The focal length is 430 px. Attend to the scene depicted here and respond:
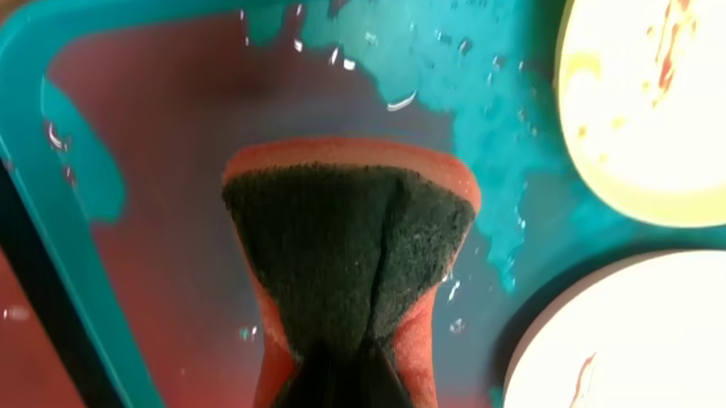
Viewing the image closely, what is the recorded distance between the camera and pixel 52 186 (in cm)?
18.6

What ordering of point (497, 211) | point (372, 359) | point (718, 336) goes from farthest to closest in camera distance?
point (718, 336) → point (497, 211) → point (372, 359)

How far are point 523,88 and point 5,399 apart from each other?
12.85 inches

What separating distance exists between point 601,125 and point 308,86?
5.40 inches

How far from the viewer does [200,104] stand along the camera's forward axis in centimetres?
18.6

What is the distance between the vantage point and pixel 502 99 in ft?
0.66

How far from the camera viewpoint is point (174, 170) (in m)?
0.20

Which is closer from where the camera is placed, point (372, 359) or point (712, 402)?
point (372, 359)

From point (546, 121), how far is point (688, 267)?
4.75 inches

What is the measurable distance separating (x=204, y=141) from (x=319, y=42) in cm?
6.8

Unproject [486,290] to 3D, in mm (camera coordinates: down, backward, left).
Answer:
(49, -246, -70)

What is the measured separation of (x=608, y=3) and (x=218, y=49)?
6.32 inches

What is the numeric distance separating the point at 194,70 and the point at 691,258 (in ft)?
0.88

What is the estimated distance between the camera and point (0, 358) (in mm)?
222

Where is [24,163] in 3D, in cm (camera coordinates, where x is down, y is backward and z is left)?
(-1.7, -17.5, 14.5)

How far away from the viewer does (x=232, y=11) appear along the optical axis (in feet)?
0.57

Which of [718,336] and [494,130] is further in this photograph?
[718,336]

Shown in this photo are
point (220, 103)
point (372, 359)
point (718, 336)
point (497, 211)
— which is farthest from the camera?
point (718, 336)

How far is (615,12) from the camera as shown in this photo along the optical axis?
7.04 inches

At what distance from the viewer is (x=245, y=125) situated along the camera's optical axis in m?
0.19

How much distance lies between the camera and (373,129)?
0.658ft

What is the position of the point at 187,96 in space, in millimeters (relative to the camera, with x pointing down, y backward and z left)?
(-47, -184, 77)

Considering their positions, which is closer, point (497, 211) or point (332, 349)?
point (332, 349)
